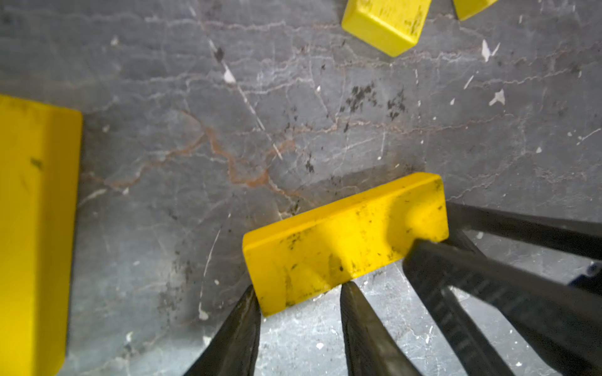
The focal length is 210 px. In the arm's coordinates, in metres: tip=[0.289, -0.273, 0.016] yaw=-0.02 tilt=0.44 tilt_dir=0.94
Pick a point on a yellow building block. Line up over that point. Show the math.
Yellow building block: at (385, 22)
Where the gripper would land: (297, 291)
Error right in the image ≈ 0.029 m
Error up in the image ≈ 0.107 m
Image right, in the arm's axes = (cos(yaw), sin(yaw)) = (cos(-0.02), sin(-0.02)) = (1.000, -0.020)
Image up, in the arm's axes = (-sin(yaw), cos(yaw)) = (0.020, 1.000)
Move = error right × image right + error up × image up = 0.029 × (1.000, -0.020) + 0.107 × (0.020, 1.000) = (0.031, 0.106) m
Target = tip + move = (0.289, -0.273) + (0.031, 0.106) = (0.320, -0.167) m
Distance to move = √(0.031² + 0.106²) = 0.110 m
Lined up before moving (within 0.02 m)? 0.110 ≥ 0.02, so no
